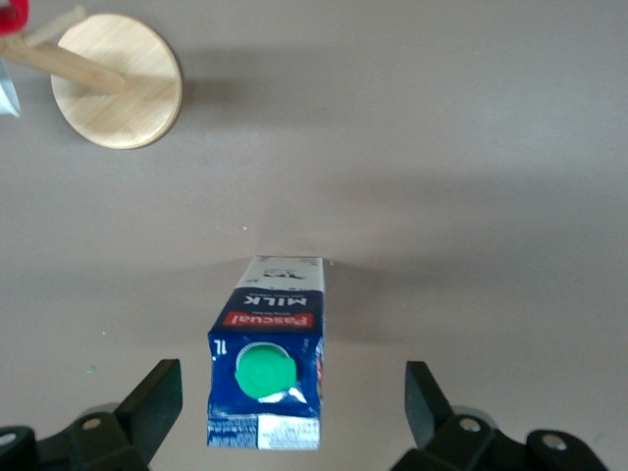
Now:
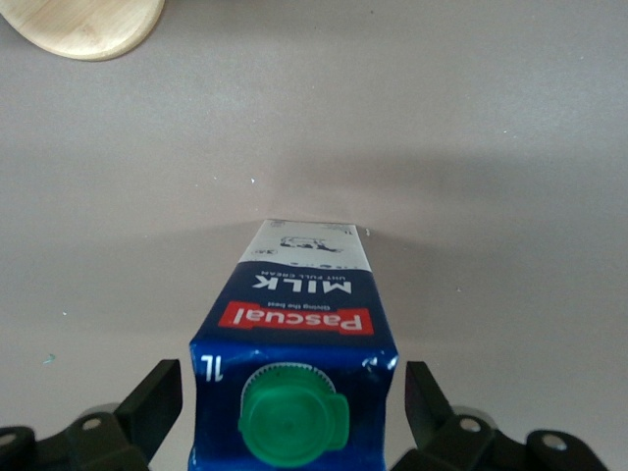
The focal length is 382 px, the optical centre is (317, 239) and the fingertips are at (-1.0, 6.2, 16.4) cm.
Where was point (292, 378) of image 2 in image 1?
[265, 351]
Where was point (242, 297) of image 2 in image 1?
[237, 309]
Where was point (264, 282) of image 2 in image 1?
[251, 300]
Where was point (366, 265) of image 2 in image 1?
[320, 287]
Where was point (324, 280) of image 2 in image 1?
[289, 297]
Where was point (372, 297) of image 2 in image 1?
[317, 307]
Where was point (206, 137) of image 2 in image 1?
[210, 198]
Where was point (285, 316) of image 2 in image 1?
[262, 319]
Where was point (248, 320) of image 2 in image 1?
[240, 321]
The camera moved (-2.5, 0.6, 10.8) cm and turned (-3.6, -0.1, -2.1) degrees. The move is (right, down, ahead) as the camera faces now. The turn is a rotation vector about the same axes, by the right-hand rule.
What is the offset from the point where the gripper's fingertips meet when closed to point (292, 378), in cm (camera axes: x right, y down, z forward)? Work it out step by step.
In image 1: (265, 351)
Lens distortion: small
With the camera's turn undone = (265, 351) rotated by (3.6, 0.1, 2.1) degrees = (263, 323)
Shift in y = 323 - 378 = -55 px
Pixels from centre = 323 - 239 = 84 px
Depth = (focal length * move down - pixels from centre * move ahead) / shift = (382 * 0.6 - 84 * 10.8) / (-55) = (229.2 - 907.2) / (-55) = -678 / (-55) = 12.3 cm
Right of the camera = (x - centre x) * depth / focal length = (292 - 317) * 12.3 / 382 = -0.8 cm
Down from the camera = (y - centre y) * depth / focal length = (378 - 239) * 12.3 / 382 = 4.5 cm
From the fingertips = (right, down, depth) - fingertips = (-0.8, 4.5, 12.3) - (-1.0, 6.2, 16.4) = (0.2, -1.7, -4.1) cm
If I closed now, would that point be between the fingertips? no
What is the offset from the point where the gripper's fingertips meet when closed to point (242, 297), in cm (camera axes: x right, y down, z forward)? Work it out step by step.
In image 1: (237, 309)
Lens distortion: small
With the camera's turn undone = (237, 309) rotated by (3.6, 0.1, 2.1) degrees = (236, 282)
Shift in y = 282 - 297 = -15 px
Pixels from centre = 282 - 239 = 43 px
Depth = (focal length * move down - pixels from centre * move ahead) / shift = (382 * 0.6 - 43 * 10.8) / (-15) = (229.2 - 464.4) / (-15) = -235.2 / (-15) = 15.7 cm
Right of the camera = (x - centre x) * depth / focal length = (242 - 317) * 15.7 / 382 = -3.1 cm
Down from the camera = (y - centre y) * depth / focal length = (297 - 239) * 15.7 / 382 = 2.4 cm
From the fingertips = (right, down, depth) - fingertips = (-3.1, 2.4, 15.7) - (-1.0, 6.2, 16.4) = (-2.1, -3.8, -0.7) cm
If I closed now, would that point be between the fingertips? no
